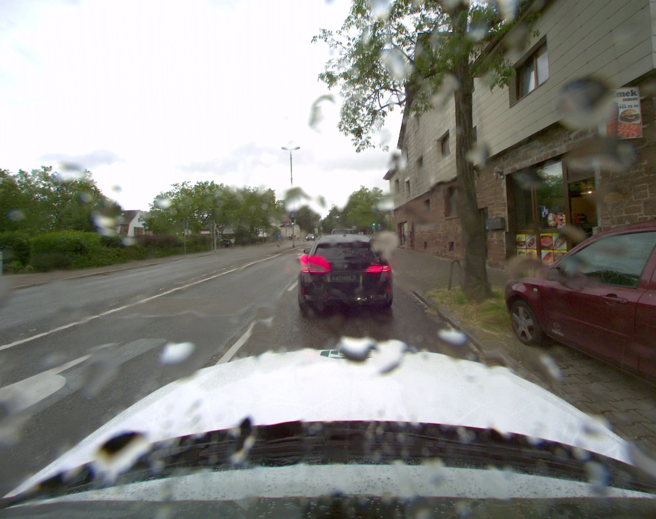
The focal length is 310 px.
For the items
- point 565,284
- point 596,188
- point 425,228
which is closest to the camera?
point 565,284

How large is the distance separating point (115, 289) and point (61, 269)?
10.6 metres

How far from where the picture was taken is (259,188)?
2238 inches

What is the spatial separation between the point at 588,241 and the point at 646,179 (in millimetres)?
3884

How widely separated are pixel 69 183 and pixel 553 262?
66.2 meters

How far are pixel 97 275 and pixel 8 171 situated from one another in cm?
6202

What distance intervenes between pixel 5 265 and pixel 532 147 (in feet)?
80.5

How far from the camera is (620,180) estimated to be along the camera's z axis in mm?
5571

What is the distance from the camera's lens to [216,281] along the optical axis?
10353 millimetres

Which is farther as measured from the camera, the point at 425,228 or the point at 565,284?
the point at 425,228

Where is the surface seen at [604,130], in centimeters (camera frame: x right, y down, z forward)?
(478, -218, 497)

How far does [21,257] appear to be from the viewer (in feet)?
58.5

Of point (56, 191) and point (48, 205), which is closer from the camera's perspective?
point (48, 205)

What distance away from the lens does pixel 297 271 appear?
5.68m

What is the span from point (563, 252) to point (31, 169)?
231 feet

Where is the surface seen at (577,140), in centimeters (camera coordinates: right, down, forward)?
(552, -259, 642)

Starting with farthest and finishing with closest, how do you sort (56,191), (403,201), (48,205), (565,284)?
(56,191)
(48,205)
(403,201)
(565,284)

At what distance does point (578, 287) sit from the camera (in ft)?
9.60

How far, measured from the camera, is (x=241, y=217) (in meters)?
55.6

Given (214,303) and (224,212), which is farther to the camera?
(224,212)

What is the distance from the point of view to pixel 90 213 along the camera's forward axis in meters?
38.9

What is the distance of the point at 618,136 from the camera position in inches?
197

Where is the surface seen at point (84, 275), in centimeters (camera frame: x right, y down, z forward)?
(-1134, 65, 1517)
